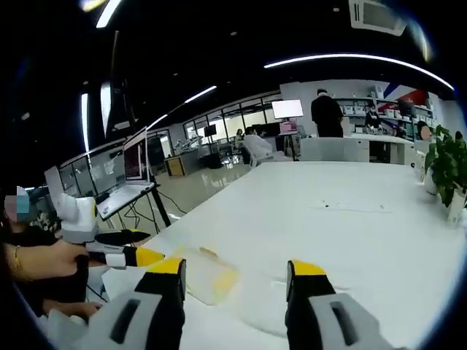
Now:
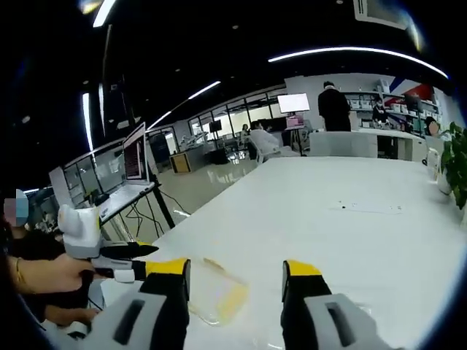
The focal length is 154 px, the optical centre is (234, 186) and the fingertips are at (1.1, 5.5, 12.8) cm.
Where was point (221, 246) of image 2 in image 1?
[215, 238]
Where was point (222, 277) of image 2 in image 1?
[216, 264]
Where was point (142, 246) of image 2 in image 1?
[135, 232]
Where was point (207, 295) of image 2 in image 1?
[203, 280]
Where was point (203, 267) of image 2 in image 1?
[199, 256]
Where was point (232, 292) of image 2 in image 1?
[226, 276]
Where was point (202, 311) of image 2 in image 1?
[198, 294]
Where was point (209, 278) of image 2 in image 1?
[205, 266]
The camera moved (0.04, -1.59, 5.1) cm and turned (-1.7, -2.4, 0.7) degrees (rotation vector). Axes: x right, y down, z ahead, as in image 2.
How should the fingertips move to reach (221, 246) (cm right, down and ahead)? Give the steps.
Same point in image 1: (215, 238)
Lens distortion: small
Corrected for the turn = (215, 238) rotated by (1.7, 2.4, -0.7) degrees = (222, 233)
Shift in y = 233 - 246 = -13 px
Pixels from centre = 233 - 186 = 47 px
Depth = (focal length * move down - pixels from centre * move ahead) / shift = (154 * (-1.59) - 47 * 5.1) / (-13) = (-244.86 - 239.7) / (-13) = -484.56 / (-13) = 37.3 cm
Right of the camera ~ -3.3 cm
Down from the camera ~ 15.2 cm
From the fingertips = (right, down, depth) - fingertips = (-3.3, 15.2, 37.3) - (1.1, 5.5, 12.8) = (-4.4, 9.7, 24.5) cm
Between the fingers? no
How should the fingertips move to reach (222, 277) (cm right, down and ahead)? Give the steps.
Same point in image 1: (216, 264)
Lens distortion: too large to triangulate
Estimated depth ~ 27.2 cm
Right of the camera ~ -2.5 cm
Down from the camera ~ 18.3 cm
From the fingertips = (right, down, depth) - fingertips = (-2.5, 18.3, 27.2) - (1.1, 5.5, 12.8) = (-3.6, 12.8, 14.4) cm
Between the fingers? no
